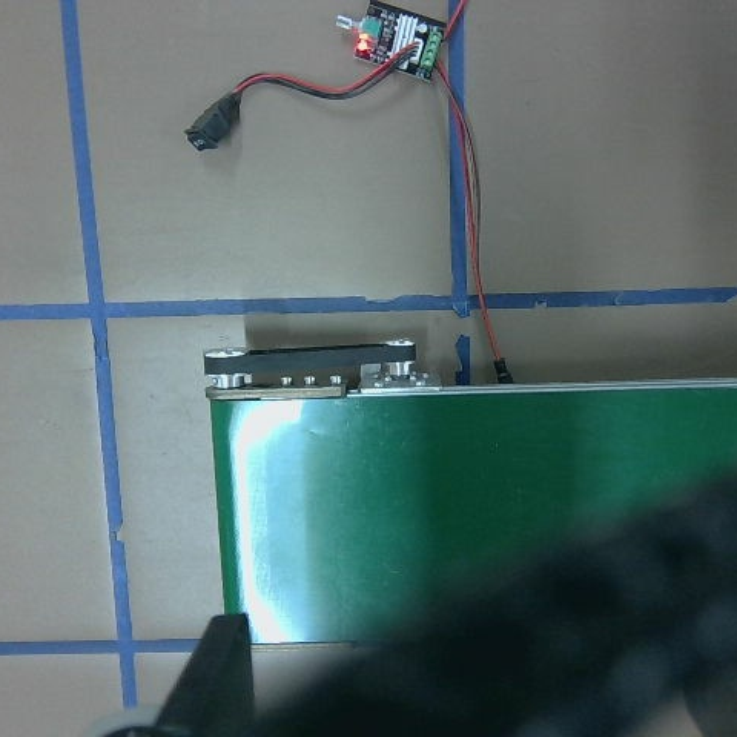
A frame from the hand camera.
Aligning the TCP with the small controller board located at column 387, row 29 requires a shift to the left.
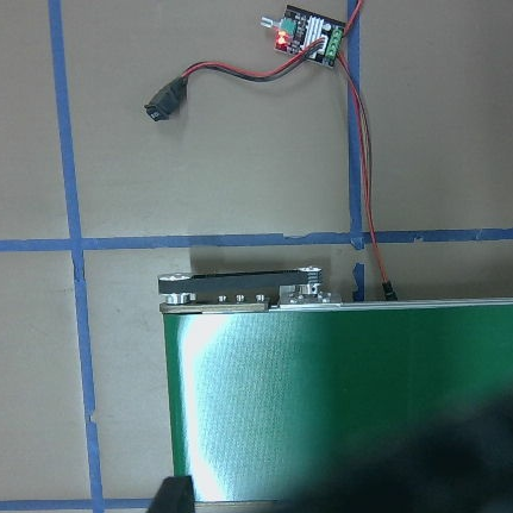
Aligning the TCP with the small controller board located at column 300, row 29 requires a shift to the left.
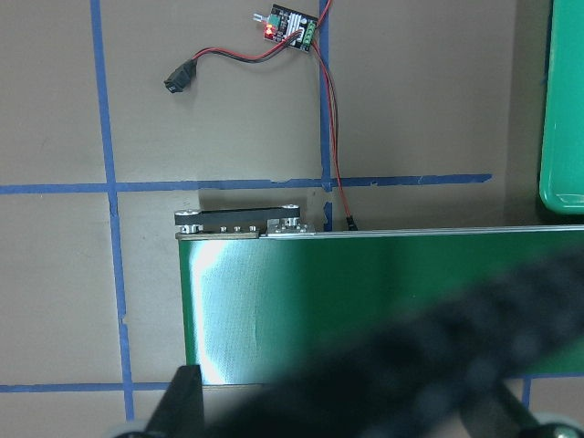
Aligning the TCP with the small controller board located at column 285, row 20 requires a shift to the left.
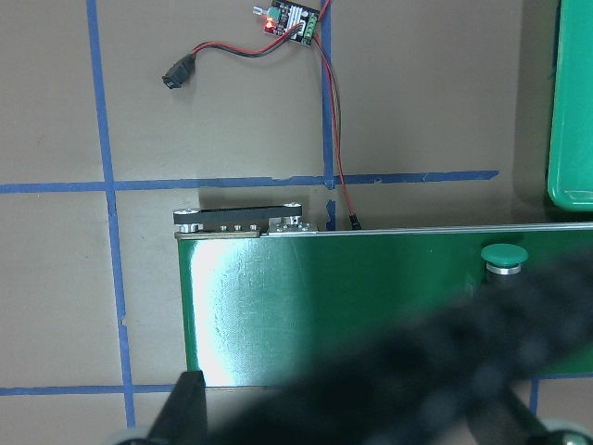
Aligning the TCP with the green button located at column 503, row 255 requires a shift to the right.
